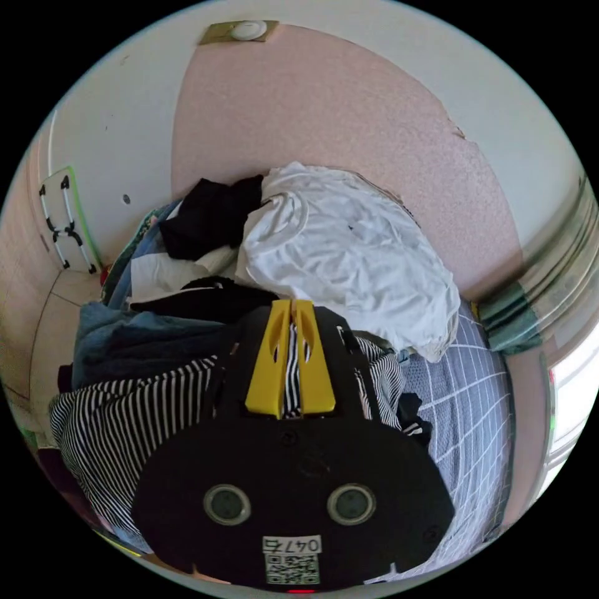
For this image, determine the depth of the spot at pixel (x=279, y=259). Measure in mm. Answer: 224 millimeters
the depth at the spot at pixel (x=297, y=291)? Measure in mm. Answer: 203 millimeters
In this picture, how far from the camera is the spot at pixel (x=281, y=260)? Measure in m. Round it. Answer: 0.22 meters
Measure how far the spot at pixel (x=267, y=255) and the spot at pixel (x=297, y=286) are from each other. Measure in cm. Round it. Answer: 6 centimeters
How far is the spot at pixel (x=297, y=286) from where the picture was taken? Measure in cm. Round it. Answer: 21 centimeters
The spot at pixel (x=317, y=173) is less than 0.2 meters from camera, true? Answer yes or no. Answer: no
